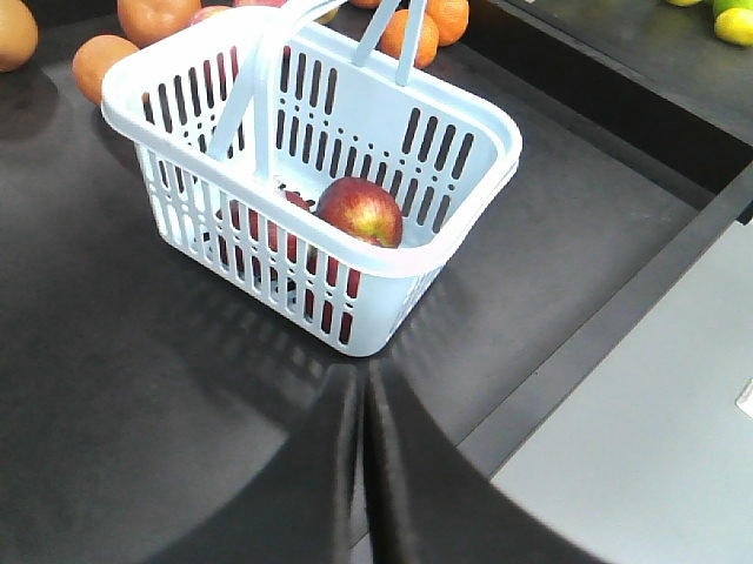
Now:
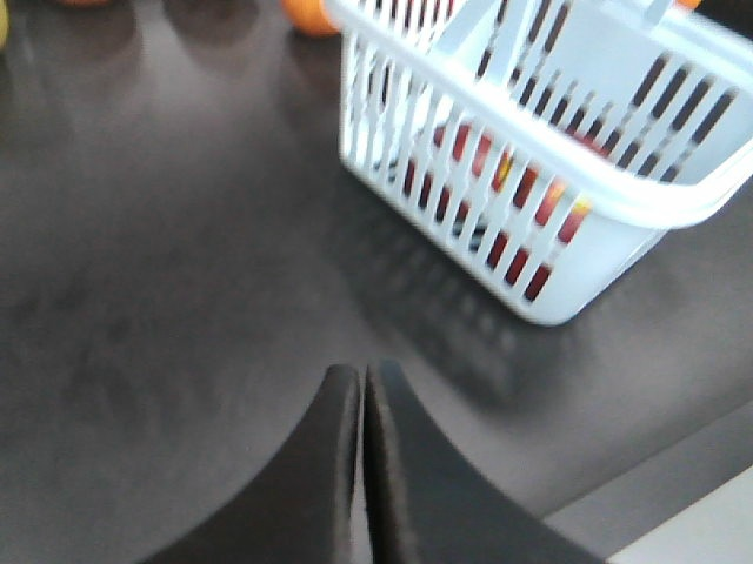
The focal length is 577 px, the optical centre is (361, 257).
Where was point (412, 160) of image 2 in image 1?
[221, 235]
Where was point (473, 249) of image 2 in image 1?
[292, 305]
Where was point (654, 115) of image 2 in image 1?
[421, 159]
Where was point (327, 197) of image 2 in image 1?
[153, 281]
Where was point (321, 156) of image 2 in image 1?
[144, 236]
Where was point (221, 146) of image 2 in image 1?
[36, 250]
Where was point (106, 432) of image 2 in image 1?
out of view
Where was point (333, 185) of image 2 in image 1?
[157, 267]
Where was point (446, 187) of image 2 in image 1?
[255, 257]
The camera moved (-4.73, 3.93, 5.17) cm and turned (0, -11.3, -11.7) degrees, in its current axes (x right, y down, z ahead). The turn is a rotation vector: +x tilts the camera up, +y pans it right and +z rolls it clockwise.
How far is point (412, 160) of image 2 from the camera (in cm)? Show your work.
Match in image 1: (221, 235)
Lens distortion: small
Without the rotation = (221, 235) rotated by (0, 11.3, 11.7) degrees = (344, 220)
Parallax in x = 344 - 412 = -68 px
Pixels from centre = 344 - 361 = -17 px
Depth = (focal length · move right - pixels from centre · move ahead) / parallax = (577 · (-4.73) - (-17) · 5.17) / (-68) = (-2729.21 - (-87.89)) / (-68) = -2641.32 / (-68) = 38.8 cm
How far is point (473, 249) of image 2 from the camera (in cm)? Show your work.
Match in image 1: (292, 305)
Lens distortion: small
Without the rotation = (292, 305) rotated by (0, 11.3, 11.7) degrees = (397, 301)
Parallax in x = 397 - 473 = -76 px
Pixels from centre = 397 - 361 = 36 px
Depth = (focal length · move right - pixels from centre · move ahead) / parallax = (577 · (-4.73) - 36 · 5.17) / (-76) = (-2729.21 - 186.12) / (-76) = -2915.33 / (-76) = 38.4 cm
